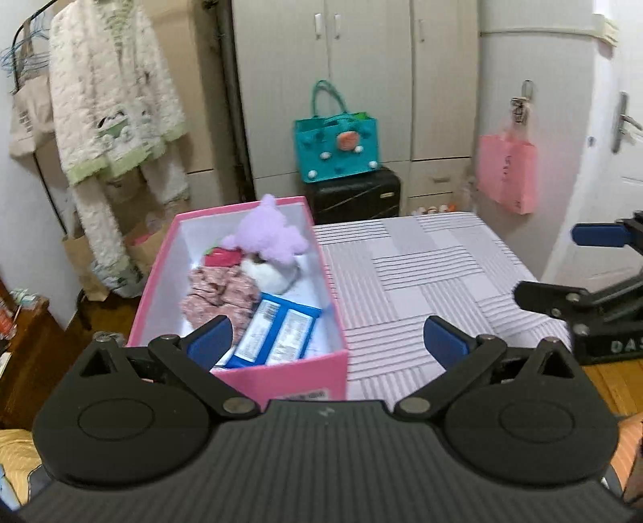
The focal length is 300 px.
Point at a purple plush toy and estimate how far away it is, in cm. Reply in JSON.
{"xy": [269, 237], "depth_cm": 38.0}
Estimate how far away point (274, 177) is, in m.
1.190
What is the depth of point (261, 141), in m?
1.092
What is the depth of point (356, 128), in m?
0.967
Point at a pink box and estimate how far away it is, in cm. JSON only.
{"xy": [281, 374], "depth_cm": 22.2}
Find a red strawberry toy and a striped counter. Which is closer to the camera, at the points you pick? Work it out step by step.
Red strawberry toy: pixel (221, 258), depth ~ 38.9 cm
Striped counter: pixel (422, 282), depth ~ 44.2 cm
Comparison: 38.9 < 44.2
Answer: red strawberry toy
